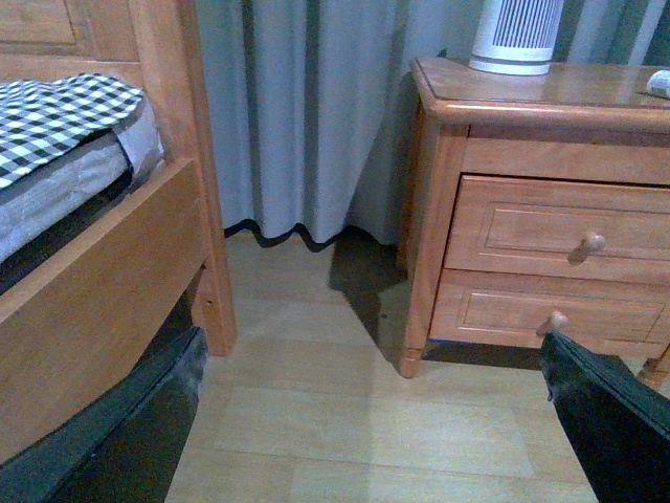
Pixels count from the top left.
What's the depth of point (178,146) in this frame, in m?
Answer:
0.55 m.
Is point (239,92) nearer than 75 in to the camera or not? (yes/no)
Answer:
Yes.
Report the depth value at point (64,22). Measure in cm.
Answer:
49 cm.
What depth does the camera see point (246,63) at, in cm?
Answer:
90 cm.
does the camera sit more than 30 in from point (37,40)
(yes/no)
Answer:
No.
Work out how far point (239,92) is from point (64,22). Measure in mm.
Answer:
472 mm.
